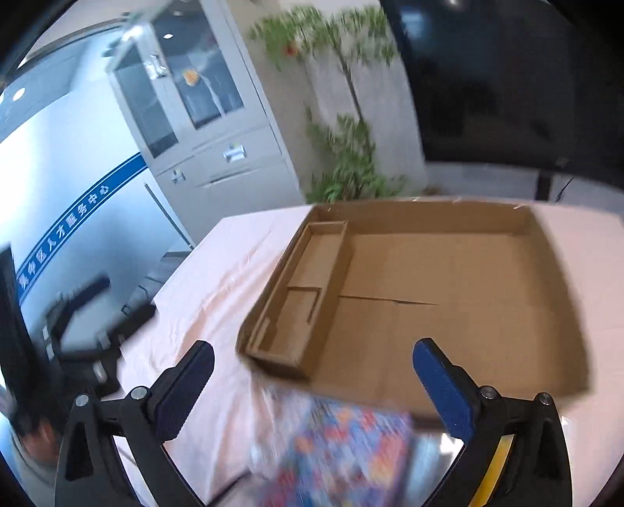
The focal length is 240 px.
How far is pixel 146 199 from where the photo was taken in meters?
1.19

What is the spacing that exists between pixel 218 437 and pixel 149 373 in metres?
0.23

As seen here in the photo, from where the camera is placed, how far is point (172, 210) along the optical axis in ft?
4.28

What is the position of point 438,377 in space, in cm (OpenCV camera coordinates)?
(5.0, 4.2, 7.9)

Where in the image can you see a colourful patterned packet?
(343, 449)

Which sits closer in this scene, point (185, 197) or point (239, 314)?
point (239, 314)

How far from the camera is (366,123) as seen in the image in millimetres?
929

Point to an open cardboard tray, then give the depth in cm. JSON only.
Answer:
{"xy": [449, 273], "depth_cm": 33.7}

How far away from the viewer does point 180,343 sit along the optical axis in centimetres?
41.7

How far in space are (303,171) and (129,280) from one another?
1312 mm

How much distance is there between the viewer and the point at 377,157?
40.58 inches

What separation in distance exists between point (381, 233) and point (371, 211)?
0.162ft

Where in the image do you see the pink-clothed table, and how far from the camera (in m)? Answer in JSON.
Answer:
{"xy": [218, 281], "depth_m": 0.525}

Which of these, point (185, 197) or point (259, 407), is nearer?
point (259, 407)

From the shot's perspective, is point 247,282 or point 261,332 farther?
point 247,282

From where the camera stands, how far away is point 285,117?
0.69 m

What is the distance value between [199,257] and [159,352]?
0.30 meters

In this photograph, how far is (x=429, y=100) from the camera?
1.805 feet

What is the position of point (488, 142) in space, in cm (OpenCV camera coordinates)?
(58.7, -42.2, 55.0)

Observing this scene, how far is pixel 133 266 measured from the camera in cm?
126.6
